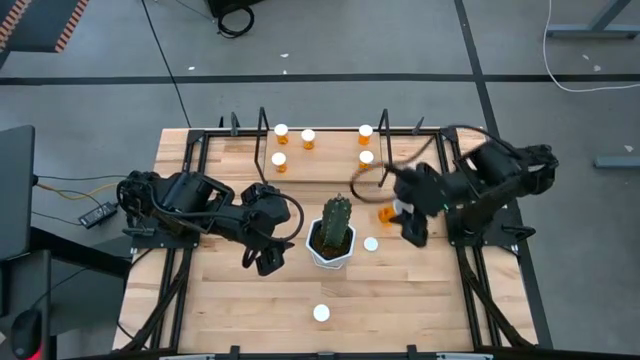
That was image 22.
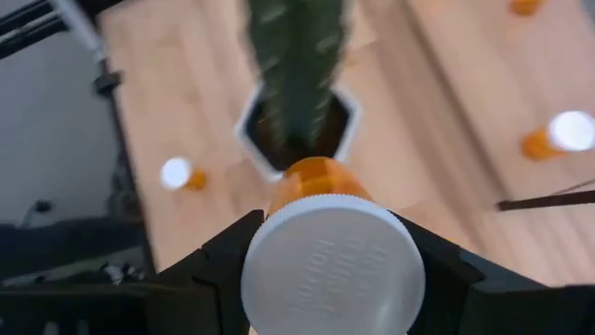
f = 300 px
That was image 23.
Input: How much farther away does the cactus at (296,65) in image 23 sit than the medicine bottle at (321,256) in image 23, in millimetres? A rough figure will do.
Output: 101 millimeters.
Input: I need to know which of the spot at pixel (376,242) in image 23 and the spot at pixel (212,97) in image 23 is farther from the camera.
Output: The spot at pixel (212,97) in image 23.
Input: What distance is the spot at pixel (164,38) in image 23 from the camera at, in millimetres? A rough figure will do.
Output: 567 millimeters.
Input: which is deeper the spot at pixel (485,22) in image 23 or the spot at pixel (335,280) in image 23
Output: The spot at pixel (485,22) in image 23.
